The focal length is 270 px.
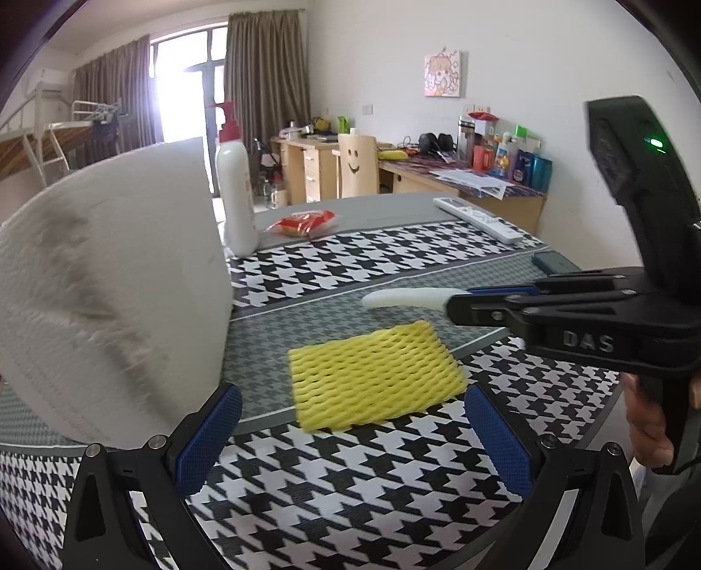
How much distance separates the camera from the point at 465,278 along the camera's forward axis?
288mm

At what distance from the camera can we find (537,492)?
1.71 inches

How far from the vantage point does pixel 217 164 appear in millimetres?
249

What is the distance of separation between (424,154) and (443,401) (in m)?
1.356

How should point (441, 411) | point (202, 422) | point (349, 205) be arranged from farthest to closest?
point (349, 205), point (441, 411), point (202, 422)

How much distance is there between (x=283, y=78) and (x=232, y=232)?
3.752 metres

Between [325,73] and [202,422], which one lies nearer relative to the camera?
[202,422]

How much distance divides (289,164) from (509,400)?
2.659 meters

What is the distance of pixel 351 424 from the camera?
0.493 feet

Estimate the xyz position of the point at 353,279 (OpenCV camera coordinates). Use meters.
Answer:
(0.000, -0.028, 0.283)

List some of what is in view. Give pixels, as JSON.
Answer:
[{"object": "yellow foam net", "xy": [373, 373]}]

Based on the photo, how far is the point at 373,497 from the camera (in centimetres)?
12.0

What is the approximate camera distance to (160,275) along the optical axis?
10.5 centimetres

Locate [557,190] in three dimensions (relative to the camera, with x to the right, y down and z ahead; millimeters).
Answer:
(839, -472, 799)

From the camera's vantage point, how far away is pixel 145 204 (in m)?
0.088

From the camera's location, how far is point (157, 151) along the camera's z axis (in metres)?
0.093

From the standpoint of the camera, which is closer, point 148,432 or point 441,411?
point 148,432

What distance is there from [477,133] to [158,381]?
1.364 m
